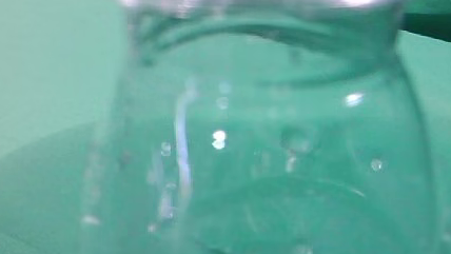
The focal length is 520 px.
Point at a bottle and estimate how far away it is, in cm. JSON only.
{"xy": [226, 128], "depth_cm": 32.6}
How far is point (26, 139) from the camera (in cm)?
29.0
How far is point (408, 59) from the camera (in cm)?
39.8
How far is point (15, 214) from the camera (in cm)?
24.5
